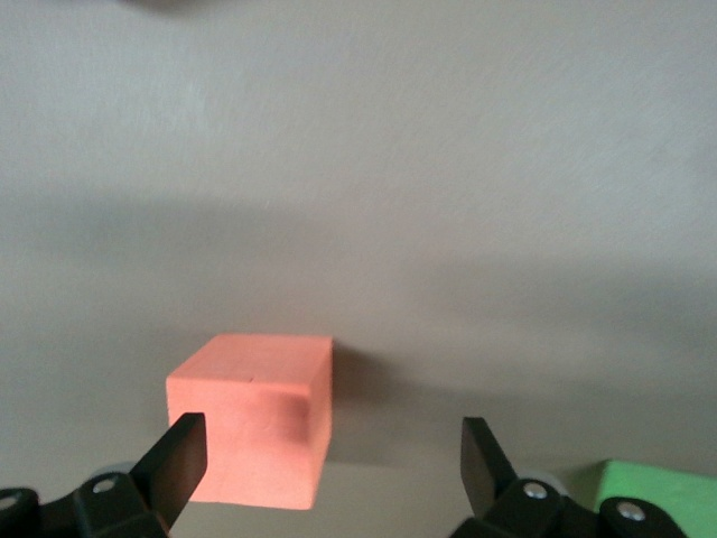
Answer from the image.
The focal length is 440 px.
depth order pixel <434, 517> vs pixel <123, 55> - farther ... pixel <434, 517>
pixel <540, 40> → pixel <46, 483> length (inches) ... 14.4
viewer distance to pixel <46, 483> (inches) ... 10.3
pixel <427, 71> depth from viewpoint (inches) ... 7.9
Euclidean distance pixel <427, 71> to pixel <123, 55> (inches) ... 5.8
pixel <434, 517> to pixel <366, 314> straight line (inches) ... 5.0
pixel <233, 228> z distance from camera (inches) ... 8.7
